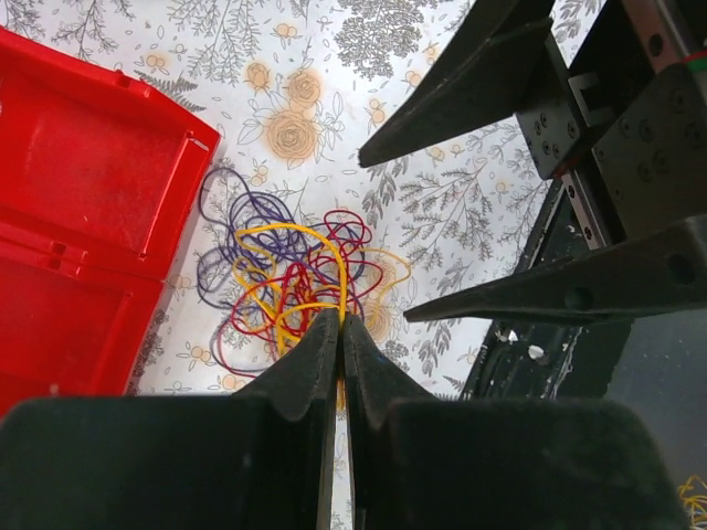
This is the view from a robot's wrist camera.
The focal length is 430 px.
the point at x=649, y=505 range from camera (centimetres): 3
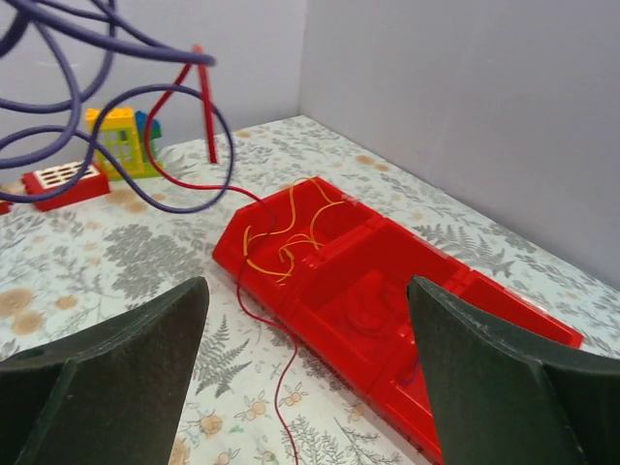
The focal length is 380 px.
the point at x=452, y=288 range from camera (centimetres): 39
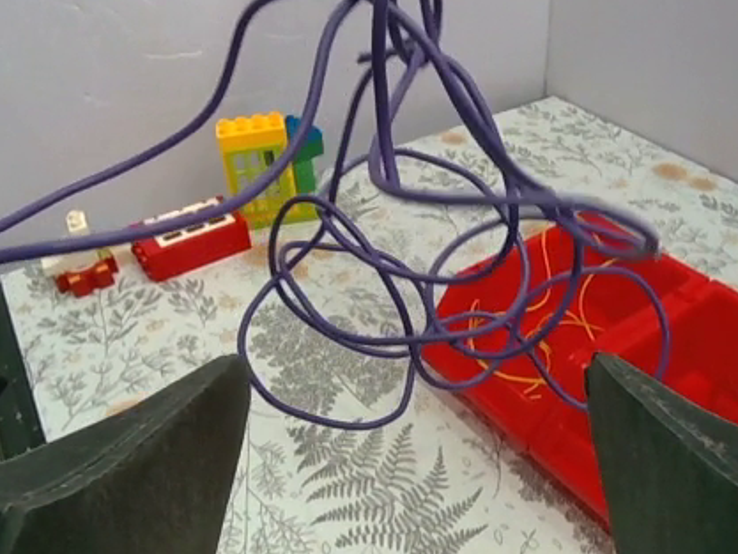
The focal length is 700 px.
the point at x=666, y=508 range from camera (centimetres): 10
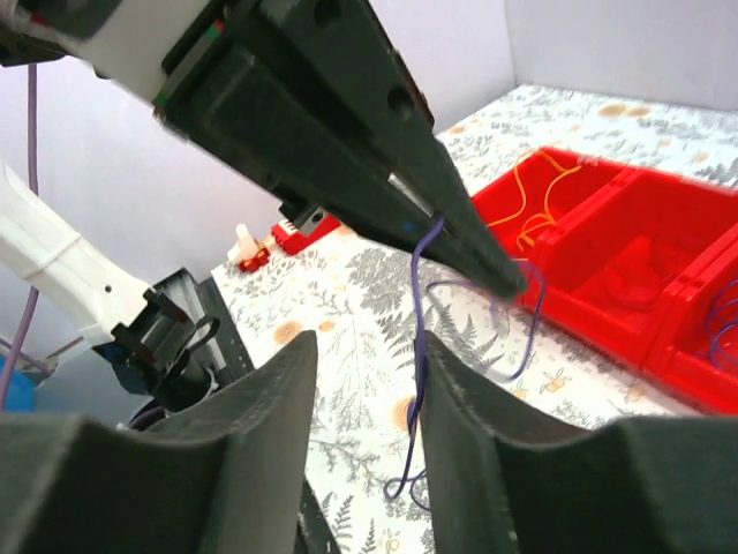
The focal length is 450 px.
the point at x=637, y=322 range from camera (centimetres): 41
